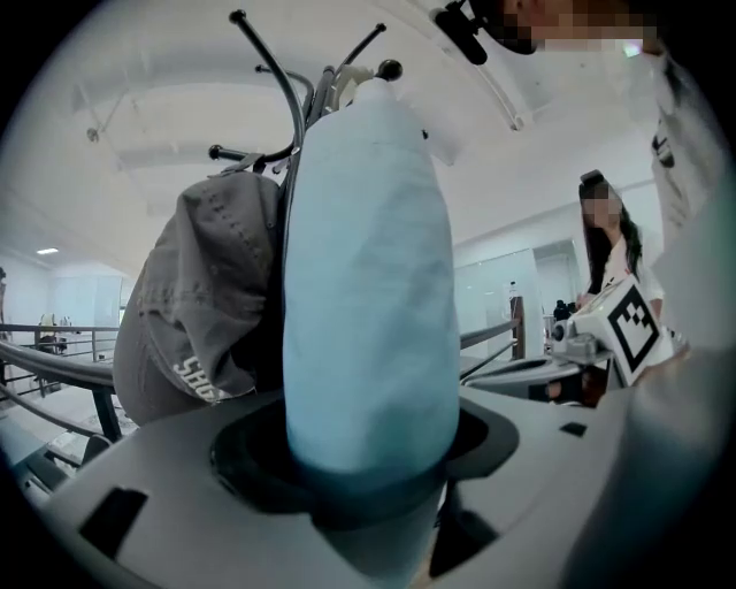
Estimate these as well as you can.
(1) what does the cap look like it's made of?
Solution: some kind of woven fabric
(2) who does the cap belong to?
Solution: i can't tell who owns the cap just from the photo.
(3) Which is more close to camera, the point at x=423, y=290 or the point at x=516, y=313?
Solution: the point at x=423, y=290
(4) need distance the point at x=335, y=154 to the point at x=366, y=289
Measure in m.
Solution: ~0.065 m
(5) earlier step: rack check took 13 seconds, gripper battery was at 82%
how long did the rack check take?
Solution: the rack check took 13 seconds.
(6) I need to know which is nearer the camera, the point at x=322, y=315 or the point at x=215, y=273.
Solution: the point at x=322, y=315
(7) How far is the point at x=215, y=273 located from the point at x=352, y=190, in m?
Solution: ~0.106 m
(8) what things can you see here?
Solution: there's a pale blue cloth-like bundle, a grey cap, a dark rack with curved hooks, some railings, a black and white marker and a couple of people.
